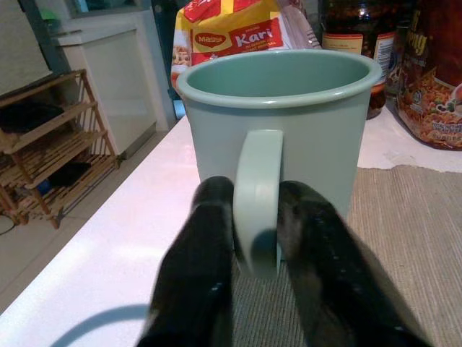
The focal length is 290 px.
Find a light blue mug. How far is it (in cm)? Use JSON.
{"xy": [275, 116], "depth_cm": 9.7}
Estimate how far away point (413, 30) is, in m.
0.206
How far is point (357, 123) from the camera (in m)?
0.113
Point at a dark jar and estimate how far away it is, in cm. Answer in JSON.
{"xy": [359, 27], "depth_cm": 21.9}
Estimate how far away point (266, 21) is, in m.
0.182
